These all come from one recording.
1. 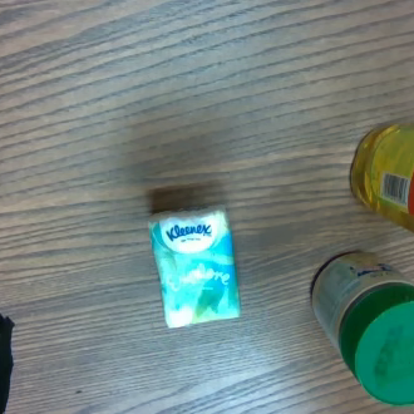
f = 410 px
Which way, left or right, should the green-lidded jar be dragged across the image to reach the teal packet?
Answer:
left
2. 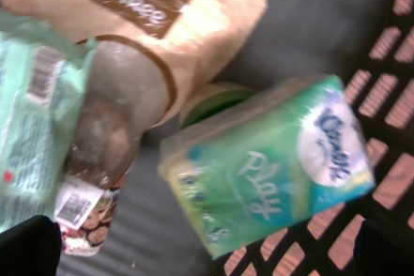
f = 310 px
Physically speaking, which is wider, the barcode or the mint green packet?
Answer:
the mint green packet
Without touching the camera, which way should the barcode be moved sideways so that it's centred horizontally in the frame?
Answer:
right
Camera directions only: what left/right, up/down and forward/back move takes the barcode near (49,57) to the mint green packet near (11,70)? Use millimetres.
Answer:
left: 20mm; down: 6mm; forward: 1mm
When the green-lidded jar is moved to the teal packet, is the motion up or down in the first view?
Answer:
up
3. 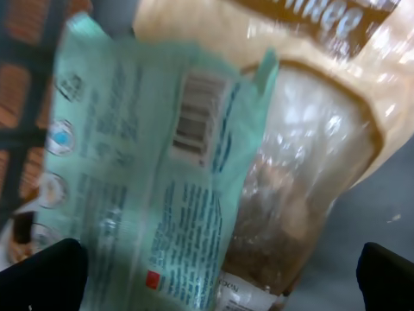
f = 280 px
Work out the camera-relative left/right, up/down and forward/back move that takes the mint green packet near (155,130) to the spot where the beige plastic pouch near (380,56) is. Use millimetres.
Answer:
right: 86mm; up: 33mm; forward: 26mm
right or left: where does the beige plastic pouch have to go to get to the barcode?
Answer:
left
